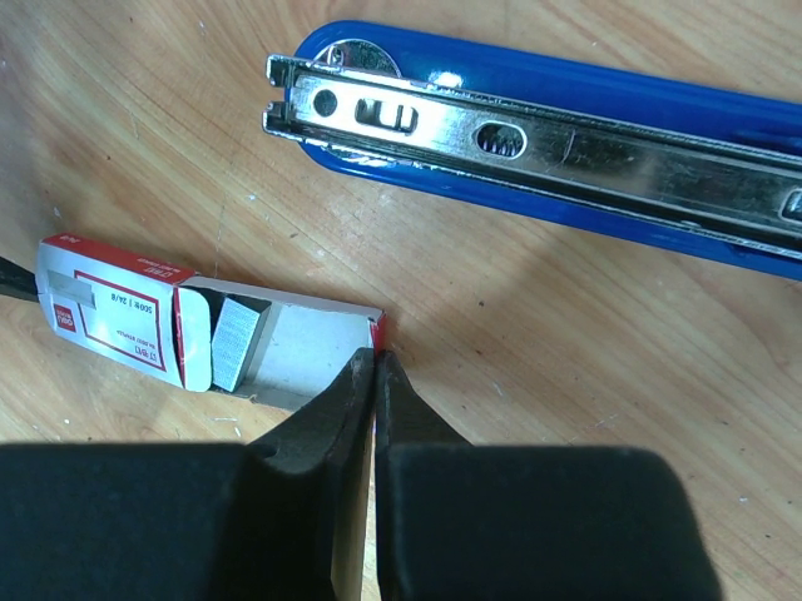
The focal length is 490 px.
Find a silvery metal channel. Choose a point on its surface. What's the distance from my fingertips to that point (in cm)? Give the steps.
Where the fingertips would meet: pixel (376, 361), depth ≈ 14.9 cm
Silvery metal channel: pixel (733, 193), depth ≈ 8.5 cm
Forward = object depth − fingertip depth = 8.5 − 14.9 = -6.4 cm
Right of the fingertips ≈ 6.5 cm
Down from the fingertips ≈ -3.8 cm
Straight-line distance = √(forward² + right² + down²) = √((-6.4)² + 6.5² + (-3.8)²) = 9.9 cm
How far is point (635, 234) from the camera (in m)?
0.109
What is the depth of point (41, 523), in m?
0.030
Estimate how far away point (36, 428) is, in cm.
23.6
